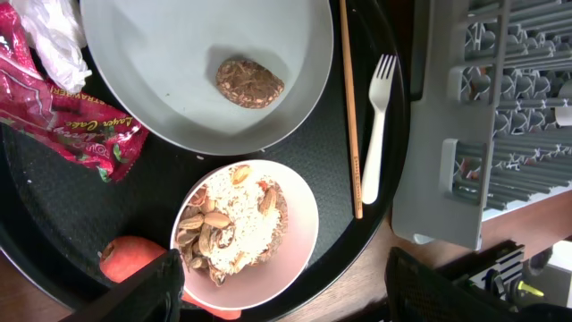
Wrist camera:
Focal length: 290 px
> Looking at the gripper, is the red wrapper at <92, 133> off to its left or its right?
left
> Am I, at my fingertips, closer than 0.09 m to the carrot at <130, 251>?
no
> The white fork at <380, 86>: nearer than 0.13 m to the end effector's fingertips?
no
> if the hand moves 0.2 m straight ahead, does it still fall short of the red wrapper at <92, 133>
no
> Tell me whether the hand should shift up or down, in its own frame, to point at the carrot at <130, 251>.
down
